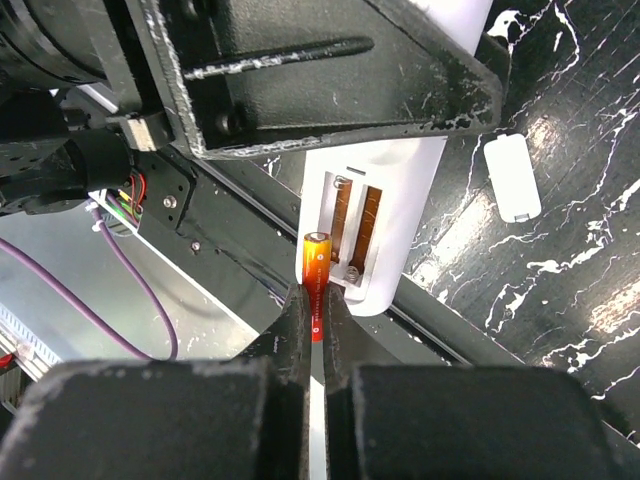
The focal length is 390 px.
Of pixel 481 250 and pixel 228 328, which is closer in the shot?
pixel 481 250

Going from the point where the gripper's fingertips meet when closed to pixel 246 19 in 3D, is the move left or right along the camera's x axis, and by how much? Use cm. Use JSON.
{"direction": "left", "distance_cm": 1.9}

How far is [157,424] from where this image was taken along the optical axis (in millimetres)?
31

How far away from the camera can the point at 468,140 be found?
0.29 meters

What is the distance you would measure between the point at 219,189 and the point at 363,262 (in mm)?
284

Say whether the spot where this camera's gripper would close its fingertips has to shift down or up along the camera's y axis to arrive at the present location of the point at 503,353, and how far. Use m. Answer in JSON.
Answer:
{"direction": "down", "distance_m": 0.074}

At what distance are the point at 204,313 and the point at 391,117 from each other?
410 mm

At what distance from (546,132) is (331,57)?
226mm

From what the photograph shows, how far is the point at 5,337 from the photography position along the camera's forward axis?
0.71m

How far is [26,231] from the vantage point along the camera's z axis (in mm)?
570

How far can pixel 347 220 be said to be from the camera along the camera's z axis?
0.14 metres

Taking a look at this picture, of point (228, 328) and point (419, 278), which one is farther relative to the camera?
point (228, 328)

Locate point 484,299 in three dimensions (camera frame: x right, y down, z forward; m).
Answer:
(0.132, 0.045, 0.321)

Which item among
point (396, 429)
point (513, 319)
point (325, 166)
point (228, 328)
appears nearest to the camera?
point (396, 429)

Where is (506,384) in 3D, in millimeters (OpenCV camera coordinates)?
(16, 12, 33)

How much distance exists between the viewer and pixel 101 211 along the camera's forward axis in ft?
1.59

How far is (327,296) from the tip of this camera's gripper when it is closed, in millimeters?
20

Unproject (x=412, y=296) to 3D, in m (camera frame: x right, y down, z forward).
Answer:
(0.079, 0.047, 0.351)

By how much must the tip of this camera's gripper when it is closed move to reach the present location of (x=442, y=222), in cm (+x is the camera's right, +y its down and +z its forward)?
(9.7, -3.7, 16.6)

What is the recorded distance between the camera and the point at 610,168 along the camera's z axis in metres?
0.26

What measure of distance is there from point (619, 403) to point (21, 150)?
0.43 metres

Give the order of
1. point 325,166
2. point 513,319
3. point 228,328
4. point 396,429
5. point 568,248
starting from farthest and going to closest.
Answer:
1. point 228,328
2. point 513,319
3. point 568,248
4. point 325,166
5. point 396,429

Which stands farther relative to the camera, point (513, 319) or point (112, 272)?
point (112, 272)

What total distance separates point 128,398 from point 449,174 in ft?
0.98

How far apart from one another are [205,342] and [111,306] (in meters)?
0.16

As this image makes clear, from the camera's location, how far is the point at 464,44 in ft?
0.33

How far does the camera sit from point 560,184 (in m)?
0.27
